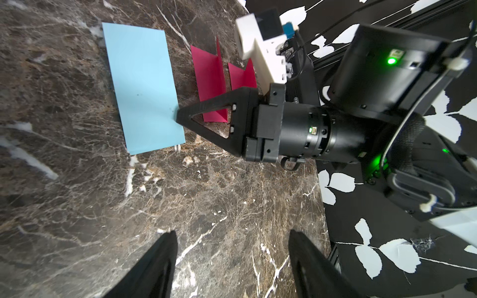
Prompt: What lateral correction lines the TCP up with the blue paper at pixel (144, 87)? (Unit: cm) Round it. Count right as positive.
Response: -9

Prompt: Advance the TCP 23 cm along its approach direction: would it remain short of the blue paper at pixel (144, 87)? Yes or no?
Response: no

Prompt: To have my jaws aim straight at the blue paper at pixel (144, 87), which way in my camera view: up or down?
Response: up

